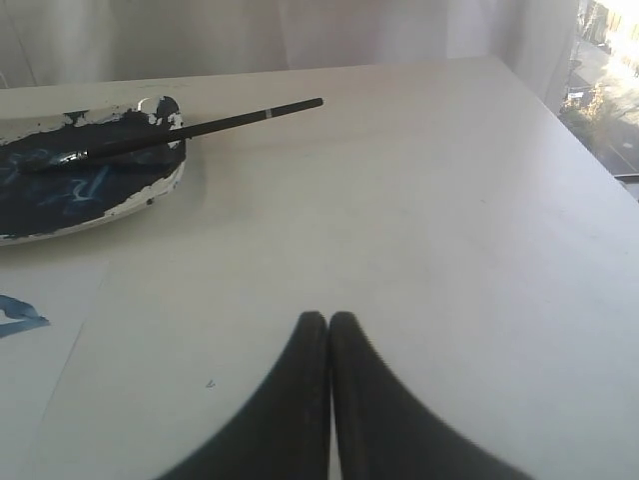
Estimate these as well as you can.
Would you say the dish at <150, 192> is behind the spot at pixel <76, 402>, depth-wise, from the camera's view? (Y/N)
Y
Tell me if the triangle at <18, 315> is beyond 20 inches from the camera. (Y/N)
N
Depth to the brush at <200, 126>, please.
The brush at <200, 126> sits about 20.0 inches away.
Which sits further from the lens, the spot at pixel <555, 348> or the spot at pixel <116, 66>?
The spot at pixel <116, 66> is the more distant one.
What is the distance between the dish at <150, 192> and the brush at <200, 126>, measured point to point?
3.9 inches or so.
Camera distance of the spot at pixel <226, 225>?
16.6 inches or so.
